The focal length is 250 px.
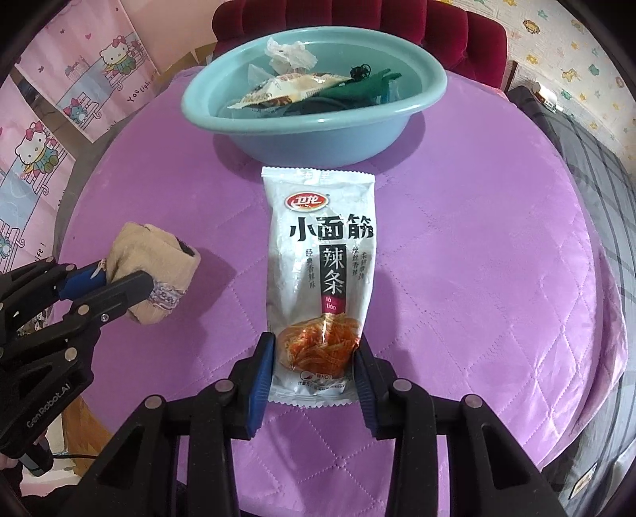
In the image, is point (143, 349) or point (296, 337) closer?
point (296, 337)

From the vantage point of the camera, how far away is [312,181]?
129 millimetres

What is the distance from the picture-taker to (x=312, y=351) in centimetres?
10.4

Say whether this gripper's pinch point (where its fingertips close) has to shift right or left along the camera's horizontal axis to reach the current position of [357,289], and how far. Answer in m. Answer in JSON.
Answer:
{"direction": "right", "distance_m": 0.019}

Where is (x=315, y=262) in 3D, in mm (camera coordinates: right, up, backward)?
(1, 6, -116)

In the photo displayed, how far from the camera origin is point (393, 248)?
0.194m

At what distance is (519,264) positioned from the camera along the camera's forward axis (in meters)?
0.171

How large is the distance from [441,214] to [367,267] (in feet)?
0.450

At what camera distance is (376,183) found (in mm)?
217

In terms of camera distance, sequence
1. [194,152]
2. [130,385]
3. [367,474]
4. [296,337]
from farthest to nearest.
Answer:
[194,152]
[130,385]
[367,474]
[296,337]

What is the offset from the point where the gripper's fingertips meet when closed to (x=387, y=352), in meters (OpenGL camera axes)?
(0.054, -0.021, -0.042)

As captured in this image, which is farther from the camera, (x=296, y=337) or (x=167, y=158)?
(x=167, y=158)

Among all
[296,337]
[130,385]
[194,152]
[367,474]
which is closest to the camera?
[296,337]

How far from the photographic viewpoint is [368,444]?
153mm

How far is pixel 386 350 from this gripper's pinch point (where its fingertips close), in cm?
7.1

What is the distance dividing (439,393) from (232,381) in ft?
0.515

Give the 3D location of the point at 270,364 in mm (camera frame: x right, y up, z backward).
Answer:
(-19, -38, -99)

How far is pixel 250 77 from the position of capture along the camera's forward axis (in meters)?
0.216

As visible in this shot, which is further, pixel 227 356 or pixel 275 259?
pixel 227 356

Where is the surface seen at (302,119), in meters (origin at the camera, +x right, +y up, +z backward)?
(-0.007, 0.097, -0.129)

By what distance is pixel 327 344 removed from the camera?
104mm

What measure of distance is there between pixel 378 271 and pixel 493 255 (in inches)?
4.47

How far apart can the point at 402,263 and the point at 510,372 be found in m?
0.141

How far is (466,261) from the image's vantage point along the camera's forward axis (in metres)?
0.181

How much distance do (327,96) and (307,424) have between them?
304 mm

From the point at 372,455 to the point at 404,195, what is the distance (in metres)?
0.227

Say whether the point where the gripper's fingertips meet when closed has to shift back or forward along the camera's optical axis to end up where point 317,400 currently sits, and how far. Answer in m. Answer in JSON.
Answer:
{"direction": "back", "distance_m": 0.023}
